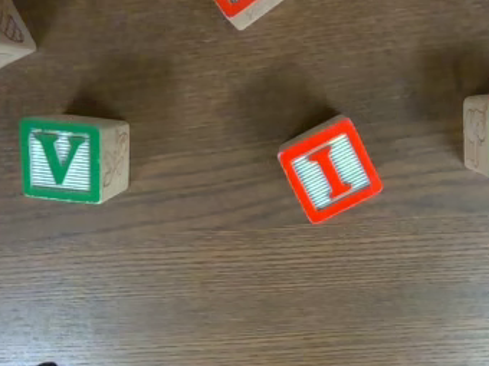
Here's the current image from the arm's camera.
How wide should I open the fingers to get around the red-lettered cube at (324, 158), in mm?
30 mm

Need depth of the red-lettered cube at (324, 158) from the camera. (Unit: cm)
17.1 cm

